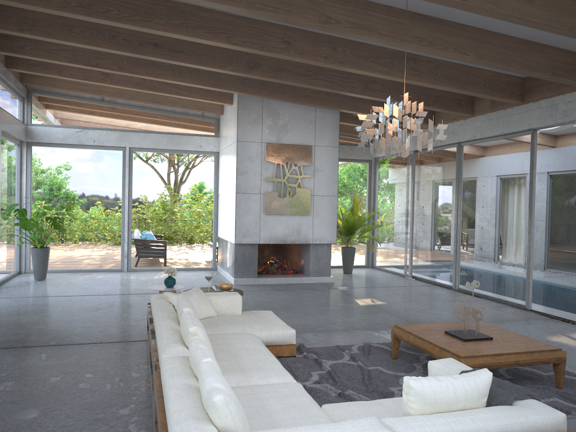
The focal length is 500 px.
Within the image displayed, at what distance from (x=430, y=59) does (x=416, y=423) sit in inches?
232

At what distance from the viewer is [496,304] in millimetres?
8016

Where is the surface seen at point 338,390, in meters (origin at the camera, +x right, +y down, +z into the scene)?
(0.40, 1.40, 3.99)

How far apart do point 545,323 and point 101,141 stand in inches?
349

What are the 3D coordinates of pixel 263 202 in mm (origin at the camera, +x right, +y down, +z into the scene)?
(-463, -250, 9446)

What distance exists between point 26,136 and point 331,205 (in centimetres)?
632

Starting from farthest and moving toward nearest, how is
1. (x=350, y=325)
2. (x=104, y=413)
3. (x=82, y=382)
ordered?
(x=350, y=325)
(x=82, y=382)
(x=104, y=413)

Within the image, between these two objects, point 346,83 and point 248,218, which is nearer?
point 346,83

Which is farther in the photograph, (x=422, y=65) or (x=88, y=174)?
(x=88, y=174)

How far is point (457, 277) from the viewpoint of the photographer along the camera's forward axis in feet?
30.4

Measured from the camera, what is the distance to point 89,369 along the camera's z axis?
4.45 m

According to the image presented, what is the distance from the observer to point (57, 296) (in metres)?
7.83

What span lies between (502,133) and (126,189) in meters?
7.46

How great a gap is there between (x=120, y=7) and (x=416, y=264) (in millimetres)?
7571

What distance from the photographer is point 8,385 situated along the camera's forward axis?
4.04 meters

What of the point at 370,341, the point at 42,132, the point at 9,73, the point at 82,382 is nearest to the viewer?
the point at 82,382

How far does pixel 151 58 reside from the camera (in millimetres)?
7123

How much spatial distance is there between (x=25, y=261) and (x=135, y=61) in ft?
16.3

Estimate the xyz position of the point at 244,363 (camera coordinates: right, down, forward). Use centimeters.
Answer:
(-33, 110, 374)

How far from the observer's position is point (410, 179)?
35.3 feet

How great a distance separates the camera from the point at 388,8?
5543mm

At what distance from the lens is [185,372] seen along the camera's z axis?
289 cm

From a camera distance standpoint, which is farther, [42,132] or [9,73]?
[42,132]
